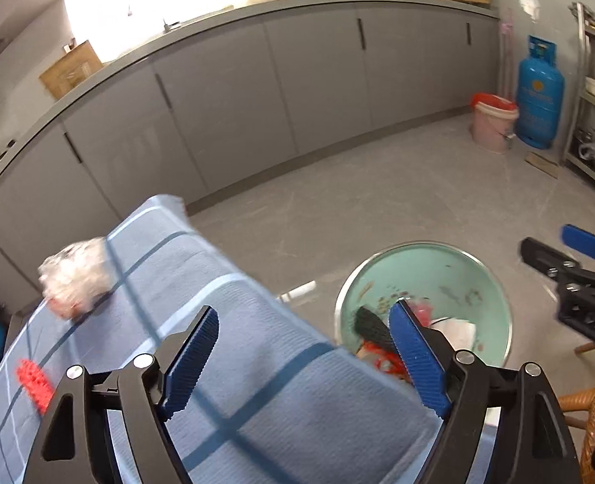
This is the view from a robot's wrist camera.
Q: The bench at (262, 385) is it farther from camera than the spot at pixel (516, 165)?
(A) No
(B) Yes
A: A
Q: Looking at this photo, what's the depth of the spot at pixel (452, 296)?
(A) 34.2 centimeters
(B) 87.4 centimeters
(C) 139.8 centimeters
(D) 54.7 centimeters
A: A
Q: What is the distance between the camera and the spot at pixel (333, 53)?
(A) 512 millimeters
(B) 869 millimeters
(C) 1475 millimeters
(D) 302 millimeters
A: B
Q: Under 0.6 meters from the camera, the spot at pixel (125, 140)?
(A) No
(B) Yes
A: A
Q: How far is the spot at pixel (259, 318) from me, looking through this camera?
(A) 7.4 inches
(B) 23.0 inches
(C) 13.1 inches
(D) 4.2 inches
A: A
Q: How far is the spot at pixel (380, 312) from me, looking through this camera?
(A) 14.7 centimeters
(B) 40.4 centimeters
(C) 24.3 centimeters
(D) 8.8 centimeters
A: B
